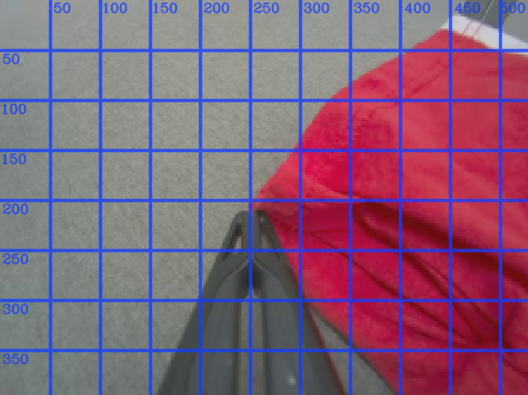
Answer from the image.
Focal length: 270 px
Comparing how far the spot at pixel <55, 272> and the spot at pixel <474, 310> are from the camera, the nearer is the spot at pixel <474, 310>.
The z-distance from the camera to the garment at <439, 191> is 86 mm.
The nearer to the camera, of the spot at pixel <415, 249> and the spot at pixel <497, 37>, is the spot at pixel <415, 249>.
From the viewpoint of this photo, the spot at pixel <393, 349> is 91 mm away.
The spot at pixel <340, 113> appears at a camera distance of 104 mm.
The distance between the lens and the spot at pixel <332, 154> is 101 mm.
